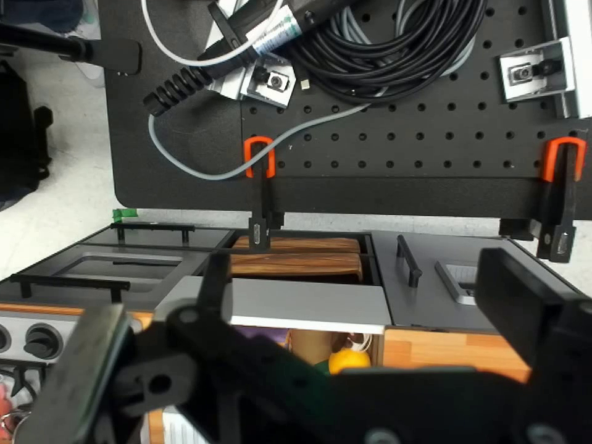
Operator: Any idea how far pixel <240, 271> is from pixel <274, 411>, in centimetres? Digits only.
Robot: 79.3
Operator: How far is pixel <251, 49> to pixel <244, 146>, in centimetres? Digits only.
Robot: 9.4
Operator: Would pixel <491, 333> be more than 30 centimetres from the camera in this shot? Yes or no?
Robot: yes
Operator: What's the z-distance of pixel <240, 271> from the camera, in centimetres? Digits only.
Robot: 86.3
